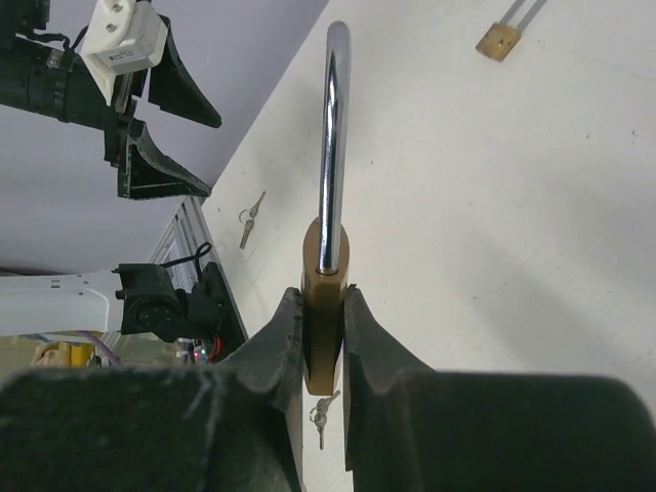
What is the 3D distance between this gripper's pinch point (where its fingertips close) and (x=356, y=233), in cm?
28.5

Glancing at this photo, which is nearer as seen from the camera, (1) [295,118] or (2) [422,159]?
(2) [422,159]

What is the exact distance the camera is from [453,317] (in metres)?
0.328

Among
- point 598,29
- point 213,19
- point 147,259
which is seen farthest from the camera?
point 147,259

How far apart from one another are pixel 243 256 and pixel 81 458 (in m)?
0.561

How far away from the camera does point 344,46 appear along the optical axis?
11.1 cm

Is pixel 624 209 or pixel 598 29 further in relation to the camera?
pixel 598 29

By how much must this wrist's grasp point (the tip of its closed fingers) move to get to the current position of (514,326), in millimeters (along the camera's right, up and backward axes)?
(137, -39, -143)

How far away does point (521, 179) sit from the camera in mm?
316

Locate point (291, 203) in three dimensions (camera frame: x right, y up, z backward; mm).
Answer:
(-50, 60, -528)

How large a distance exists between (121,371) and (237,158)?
0.673 m

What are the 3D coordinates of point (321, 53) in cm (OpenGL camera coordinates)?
(-1.2, 28.0, -57.0)

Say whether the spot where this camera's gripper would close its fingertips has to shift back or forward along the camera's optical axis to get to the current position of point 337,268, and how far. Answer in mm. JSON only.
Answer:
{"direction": "back", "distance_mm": 25}

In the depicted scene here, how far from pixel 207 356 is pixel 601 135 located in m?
0.524

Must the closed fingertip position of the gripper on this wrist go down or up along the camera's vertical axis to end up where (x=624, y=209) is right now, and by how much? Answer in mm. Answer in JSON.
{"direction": "up", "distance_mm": 44}

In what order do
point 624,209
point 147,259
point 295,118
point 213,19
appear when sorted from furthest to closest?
point 147,259
point 213,19
point 295,118
point 624,209

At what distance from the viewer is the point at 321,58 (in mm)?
565

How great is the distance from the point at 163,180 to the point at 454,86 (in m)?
0.296

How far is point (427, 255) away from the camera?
36.0 centimetres

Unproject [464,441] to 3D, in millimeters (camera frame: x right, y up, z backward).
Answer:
(10, -15, -31)

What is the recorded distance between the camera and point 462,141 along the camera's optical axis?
1.194ft

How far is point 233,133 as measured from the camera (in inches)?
29.25

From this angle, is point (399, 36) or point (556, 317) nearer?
point (556, 317)

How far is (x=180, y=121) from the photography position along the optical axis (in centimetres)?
69.0

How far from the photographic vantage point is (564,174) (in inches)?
11.55

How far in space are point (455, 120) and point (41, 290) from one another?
47.0cm

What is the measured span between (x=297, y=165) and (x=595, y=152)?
351 mm
